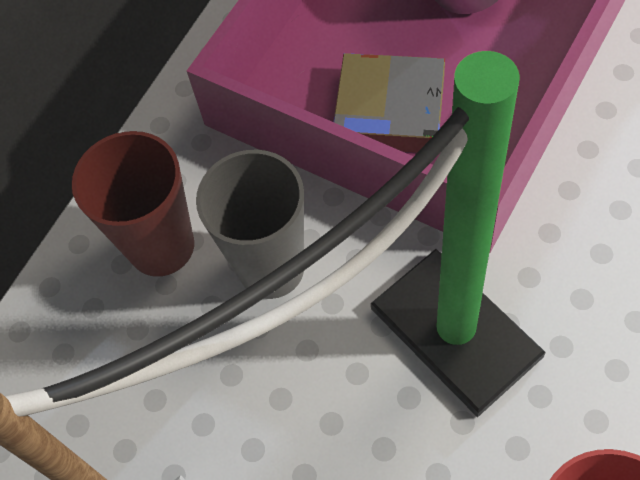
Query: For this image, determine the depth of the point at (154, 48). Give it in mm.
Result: 1068
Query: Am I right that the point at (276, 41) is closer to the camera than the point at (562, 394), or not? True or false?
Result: false
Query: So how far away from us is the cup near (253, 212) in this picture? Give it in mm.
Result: 708
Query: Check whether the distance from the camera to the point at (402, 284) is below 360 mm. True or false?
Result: false
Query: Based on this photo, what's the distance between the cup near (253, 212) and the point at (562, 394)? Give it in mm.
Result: 257
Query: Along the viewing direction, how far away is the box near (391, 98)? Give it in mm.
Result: 764
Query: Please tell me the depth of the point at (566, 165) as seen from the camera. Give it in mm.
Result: 756
